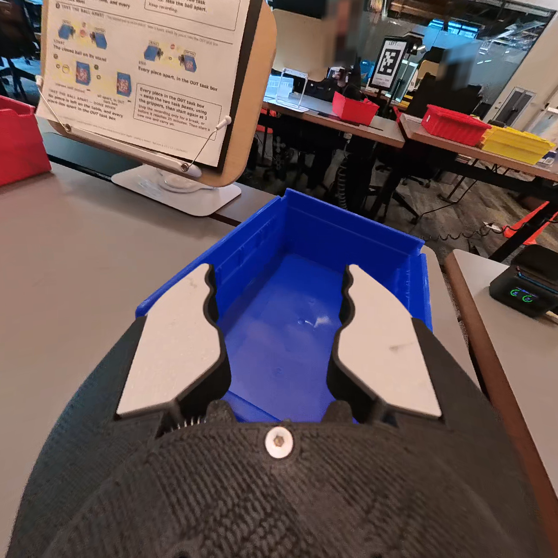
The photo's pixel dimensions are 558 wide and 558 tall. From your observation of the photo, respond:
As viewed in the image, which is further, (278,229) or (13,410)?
(278,229)

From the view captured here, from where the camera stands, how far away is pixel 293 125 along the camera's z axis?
4.816 ft

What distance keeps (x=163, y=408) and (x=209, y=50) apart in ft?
1.398

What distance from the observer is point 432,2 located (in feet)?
15.890

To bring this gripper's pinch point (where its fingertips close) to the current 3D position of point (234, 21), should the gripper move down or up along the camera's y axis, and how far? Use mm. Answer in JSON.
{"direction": "up", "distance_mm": 323}

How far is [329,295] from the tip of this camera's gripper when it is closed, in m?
0.228

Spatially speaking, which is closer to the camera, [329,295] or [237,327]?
[237,327]

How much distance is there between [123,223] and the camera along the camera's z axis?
1.259 ft

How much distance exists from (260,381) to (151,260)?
23.2 centimetres

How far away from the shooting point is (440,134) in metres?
1.283

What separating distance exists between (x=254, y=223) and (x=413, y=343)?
0.780 ft

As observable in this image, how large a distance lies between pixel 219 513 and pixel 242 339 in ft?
0.788

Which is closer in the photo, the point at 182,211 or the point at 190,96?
the point at 190,96

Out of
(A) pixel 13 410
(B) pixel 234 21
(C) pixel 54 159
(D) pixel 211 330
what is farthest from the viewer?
(C) pixel 54 159

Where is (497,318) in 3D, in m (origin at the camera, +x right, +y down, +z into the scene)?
(0.347, 0.063, 0.372)

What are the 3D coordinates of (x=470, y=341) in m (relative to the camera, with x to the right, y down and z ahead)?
(0.297, 0.097, 0.362)

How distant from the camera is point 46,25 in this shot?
33.3 centimetres

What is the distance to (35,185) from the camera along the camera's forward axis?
40.8cm

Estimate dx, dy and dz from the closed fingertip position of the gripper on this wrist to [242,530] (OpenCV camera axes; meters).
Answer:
(-0.006, 0.050, -0.106)

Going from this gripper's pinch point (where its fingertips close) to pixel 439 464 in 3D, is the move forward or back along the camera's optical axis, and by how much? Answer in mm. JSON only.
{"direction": "back", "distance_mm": 95}

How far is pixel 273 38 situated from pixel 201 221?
27.6 centimetres

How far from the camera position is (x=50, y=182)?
42.2 centimetres

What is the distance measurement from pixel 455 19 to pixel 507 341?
25.757 ft

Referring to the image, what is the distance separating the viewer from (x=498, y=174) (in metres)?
1.305

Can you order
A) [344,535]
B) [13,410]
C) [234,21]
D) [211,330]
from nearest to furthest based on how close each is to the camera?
[344,535]
[211,330]
[13,410]
[234,21]

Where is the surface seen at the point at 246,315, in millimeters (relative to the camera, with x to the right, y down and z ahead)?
(-42, 47, 302)

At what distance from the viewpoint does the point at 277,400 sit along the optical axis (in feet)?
0.779
